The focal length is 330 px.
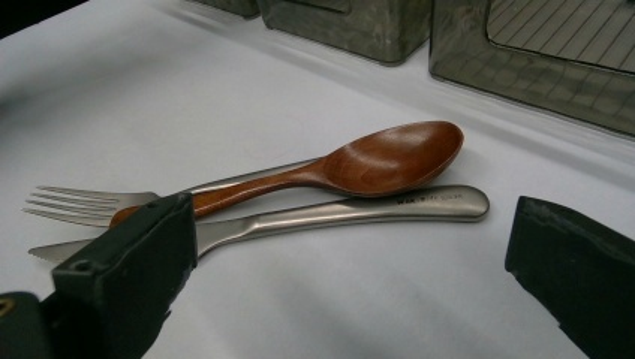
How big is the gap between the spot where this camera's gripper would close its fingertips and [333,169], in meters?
0.045

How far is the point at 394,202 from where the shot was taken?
0.148 metres

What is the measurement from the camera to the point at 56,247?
169 mm

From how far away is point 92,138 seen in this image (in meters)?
0.244

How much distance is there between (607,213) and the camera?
0.428 feet

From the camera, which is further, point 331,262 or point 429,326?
point 331,262

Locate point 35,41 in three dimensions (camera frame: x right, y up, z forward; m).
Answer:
(-0.353, 0.174, 0.406)

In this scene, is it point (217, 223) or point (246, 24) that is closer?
point (217, 223)

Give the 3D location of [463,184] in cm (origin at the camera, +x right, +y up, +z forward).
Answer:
(6.9, -0.2, 15.3)

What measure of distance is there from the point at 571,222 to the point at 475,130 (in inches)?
4.56

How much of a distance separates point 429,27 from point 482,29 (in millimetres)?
68

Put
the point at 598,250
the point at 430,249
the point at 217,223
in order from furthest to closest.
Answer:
the point at 217,223
the point at 430,249
the point at 598,250

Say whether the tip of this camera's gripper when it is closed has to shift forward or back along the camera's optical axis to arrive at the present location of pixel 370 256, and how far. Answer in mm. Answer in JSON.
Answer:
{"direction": "forward", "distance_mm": 28}

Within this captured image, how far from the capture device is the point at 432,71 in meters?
0.203

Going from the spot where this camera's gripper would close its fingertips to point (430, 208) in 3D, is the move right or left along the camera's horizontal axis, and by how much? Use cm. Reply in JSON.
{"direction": "right", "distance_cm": 4.1}

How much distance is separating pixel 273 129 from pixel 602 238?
0.172 m

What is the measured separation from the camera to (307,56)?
0.827 feet

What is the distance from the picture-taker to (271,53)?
0.876 feet

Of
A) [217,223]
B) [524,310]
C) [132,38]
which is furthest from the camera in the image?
[132,38]

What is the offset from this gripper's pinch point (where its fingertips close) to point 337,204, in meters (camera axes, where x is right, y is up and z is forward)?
(0.001, -0.005, 0.042)

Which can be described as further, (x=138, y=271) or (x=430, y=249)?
(x=430, y=249)

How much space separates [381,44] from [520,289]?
16.4 centimetres

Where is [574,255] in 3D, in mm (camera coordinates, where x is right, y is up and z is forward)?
(52, -15, 65)

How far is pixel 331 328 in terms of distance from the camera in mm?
125

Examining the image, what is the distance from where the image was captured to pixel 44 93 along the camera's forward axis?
311 millimetres

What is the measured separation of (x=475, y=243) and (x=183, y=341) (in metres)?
0.127

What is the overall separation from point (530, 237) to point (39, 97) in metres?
0.400
